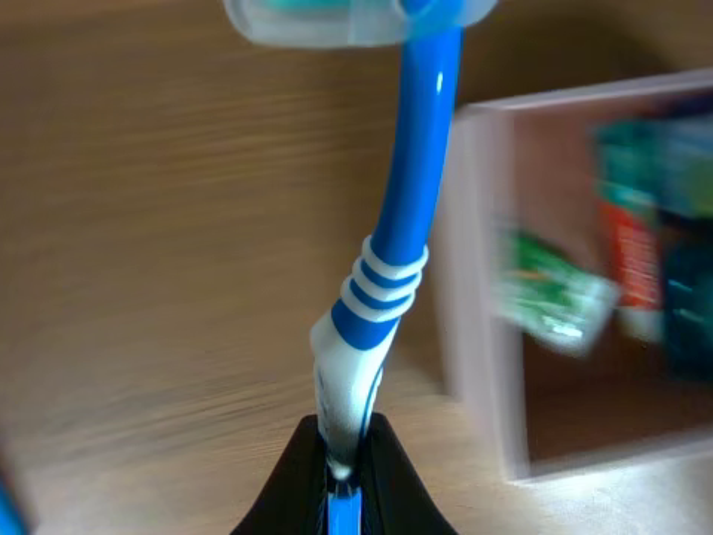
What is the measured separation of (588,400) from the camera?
32.7 cm

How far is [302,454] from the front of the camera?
0.249ft

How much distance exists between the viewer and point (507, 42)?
29.9cm

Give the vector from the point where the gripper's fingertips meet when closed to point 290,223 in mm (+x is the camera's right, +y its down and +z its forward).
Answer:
(-39, -61, 207)

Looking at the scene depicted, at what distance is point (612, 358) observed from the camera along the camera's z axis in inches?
13.56

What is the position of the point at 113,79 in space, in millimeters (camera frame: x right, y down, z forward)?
(-141, -109, 275)

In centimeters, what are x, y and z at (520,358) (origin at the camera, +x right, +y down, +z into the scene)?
(11.4, 6.3, 33.6)

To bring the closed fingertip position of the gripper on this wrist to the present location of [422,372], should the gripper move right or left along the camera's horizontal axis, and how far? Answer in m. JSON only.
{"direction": "right", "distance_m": 0.047}

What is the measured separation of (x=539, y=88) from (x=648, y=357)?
0.206m

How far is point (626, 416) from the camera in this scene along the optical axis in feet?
0.983

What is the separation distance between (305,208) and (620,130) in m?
0.210

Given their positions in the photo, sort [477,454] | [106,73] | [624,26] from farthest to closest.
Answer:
[477,454] > [624,26] > [106,73]

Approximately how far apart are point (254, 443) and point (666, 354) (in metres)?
0.298

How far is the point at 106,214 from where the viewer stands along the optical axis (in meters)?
0.288

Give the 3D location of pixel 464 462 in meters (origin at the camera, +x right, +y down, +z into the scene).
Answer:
(0.078, 0.141, 0.348)

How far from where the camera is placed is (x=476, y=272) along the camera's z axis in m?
0.262

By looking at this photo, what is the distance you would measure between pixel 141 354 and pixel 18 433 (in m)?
0.095

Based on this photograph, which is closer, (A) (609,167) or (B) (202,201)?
(B) (202,201)

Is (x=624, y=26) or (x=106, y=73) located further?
(x=624, y=26)

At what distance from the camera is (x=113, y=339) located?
0.988 ft

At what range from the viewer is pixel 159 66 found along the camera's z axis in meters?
0.277

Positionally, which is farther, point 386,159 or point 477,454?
point 477,454

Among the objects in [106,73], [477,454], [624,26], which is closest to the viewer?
[106,73]

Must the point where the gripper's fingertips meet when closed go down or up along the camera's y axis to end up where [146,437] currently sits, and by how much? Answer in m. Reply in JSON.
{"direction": "down", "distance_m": 0.078}

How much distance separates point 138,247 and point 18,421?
0.455ft

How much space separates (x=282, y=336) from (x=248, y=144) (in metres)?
0.123

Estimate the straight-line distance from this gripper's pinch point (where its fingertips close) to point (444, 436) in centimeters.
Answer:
26.9
